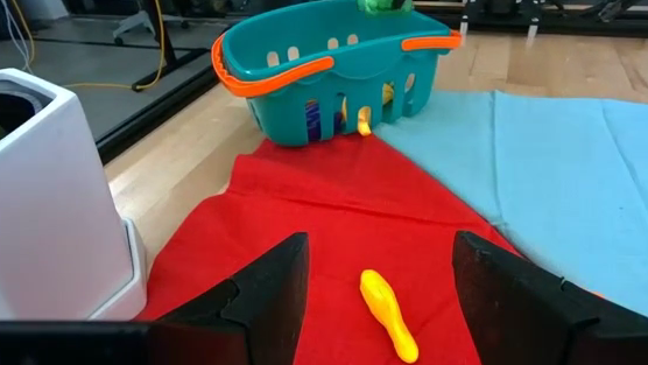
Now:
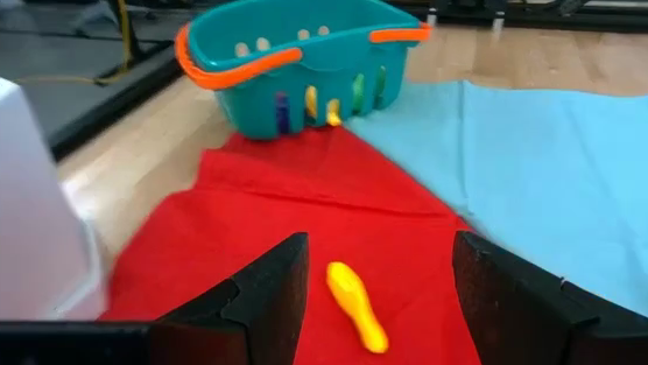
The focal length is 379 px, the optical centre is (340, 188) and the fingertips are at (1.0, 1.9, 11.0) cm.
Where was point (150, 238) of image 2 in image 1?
[185, 241]
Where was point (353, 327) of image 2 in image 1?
[387, 336]
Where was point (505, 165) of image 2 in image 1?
[540, 175]
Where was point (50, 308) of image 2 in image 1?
[93, 308]
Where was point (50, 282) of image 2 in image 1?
[95, 283]
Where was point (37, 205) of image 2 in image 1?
[87, 207]
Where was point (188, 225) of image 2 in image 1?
[221, 230]
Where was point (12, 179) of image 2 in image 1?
[67, 182]
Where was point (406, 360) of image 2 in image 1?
out of view
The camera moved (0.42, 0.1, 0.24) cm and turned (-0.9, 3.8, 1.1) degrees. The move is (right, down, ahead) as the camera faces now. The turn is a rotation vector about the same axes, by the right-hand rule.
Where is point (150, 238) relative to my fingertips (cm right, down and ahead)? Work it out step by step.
Same point in image 1: (185, 241)
Lens distortion: small
With the camera's turn undone = (185, 241) rotated by (0.9, -3.8, -1.1) degrees = (156, 240)
Shift in x = 156 − 150 = 6 px, too small to triangulate
Depth ≈ 26.3 cm
Right of the camera = (x − centre x) × depth ÷ focal length = (150 − 340) × 26.3 ÷ 379 = -13.2 cm
Down from the camera = (y − centre y) × depth ÷ focal length = (238 − 188) × 26.3 ÷ 379 = 3.5 cm
Offset = (right, down, depth) − fingertips = (-13.2, 3.5, 26.3) − (1.0, 1.9, 11.0) = (-14.2, 1.6, 15.3) cm
Between the fingers? no
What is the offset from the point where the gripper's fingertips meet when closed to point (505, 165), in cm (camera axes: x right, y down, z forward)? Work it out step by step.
Same point in image 1: (540, 175)
Lens distortion: small
With the camera's turn undone = (540, 175) rotated by (0.9, -3.8, -1.1) degrees = (509, 166)
Shift in x = 509 − 505 = 4 px, too small to triangulate
Depth ≈ 32.9 cm
Right of the camera = (x − centre x) × depth ÷ focal length = (505 − 340) × 32.9 ÷ 379 = 14.3 cm
Down from the camera = (y − centre y) × depth ÷ focal length = (165 − 188) × 32.9 ÷ 379 = -2.0 cm
Offset = (right, down, depth) − fingertips = (14.3, -2.0, 32.9) − (1.0, 1.9, 11.0) = (13.3, -3.9, 21.9) cm
Between the fingers? no
